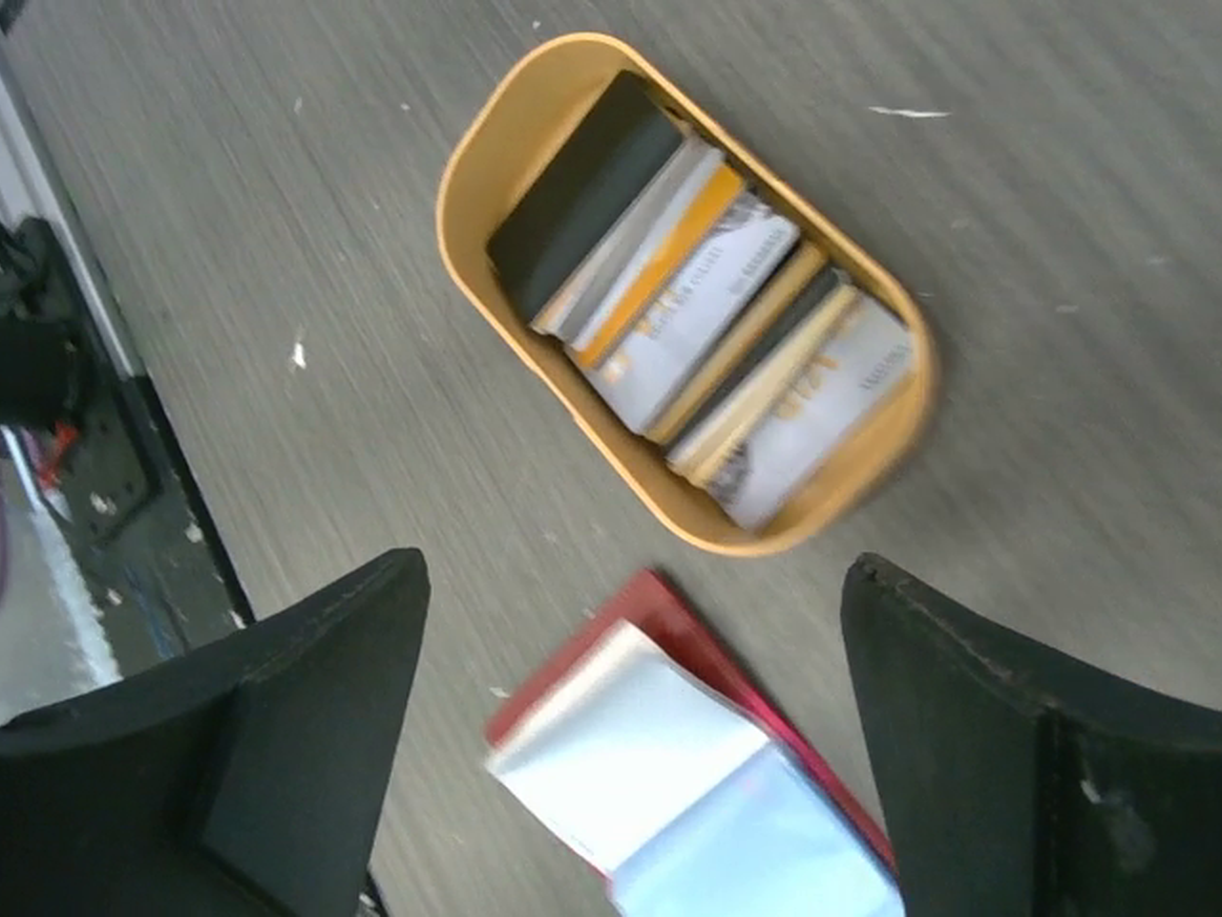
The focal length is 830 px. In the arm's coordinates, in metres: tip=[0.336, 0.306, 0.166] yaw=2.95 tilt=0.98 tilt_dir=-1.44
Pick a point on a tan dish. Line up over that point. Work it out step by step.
Tan dish: pixel (550, 86)
Where the gripper would land: (789, 541)
Gap right in the picture ≈ -0.088 m
Gap up in the picture ≈ 0.161 m
Picture right, in the arm's axes = (cos(yaw), sin(yaw)) = (cos(2.95), sin(2.95)) = (-0.982, 0.190)
Picture up, in the arm's axes = (-sin(yaw), cos(yaw)) = (-0.190, -0.982)
Move = gap right * picture right + gap up * picture up = -0.088 * (-0.982, 0.190) + 0.161 * (-0.190, -0.982) = (0.056, -0.175) m
Goal = tip + move = (0.336, 0.306) + (0.056, -0.175) = (0.392, 0.131) m
Length of the move = sqrt(0.056^2 + (-0.175)^2) = 0.184 m
Lined up already (within 0.02 m)? 0.184 >= 0.02, so no
